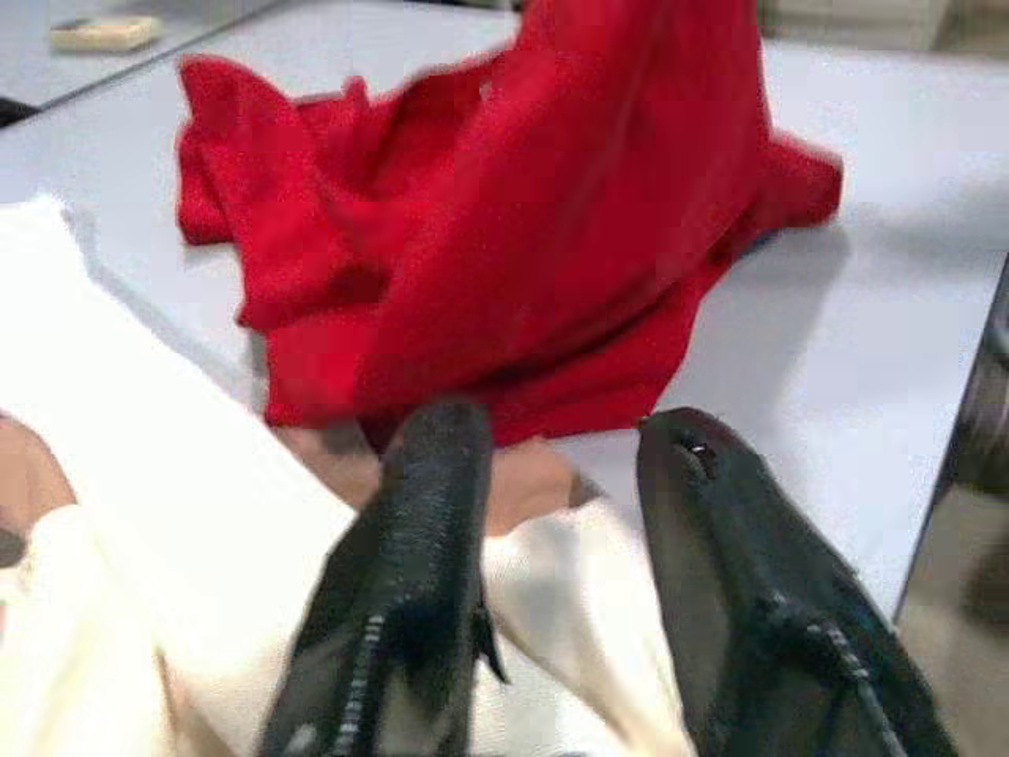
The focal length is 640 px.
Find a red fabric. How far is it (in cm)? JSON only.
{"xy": [492, 204], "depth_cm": 15.2}
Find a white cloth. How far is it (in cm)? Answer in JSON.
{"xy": [208, 532], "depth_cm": 18.6}
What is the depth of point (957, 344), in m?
0.25
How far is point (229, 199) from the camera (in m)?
0.35
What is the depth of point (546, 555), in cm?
16.4
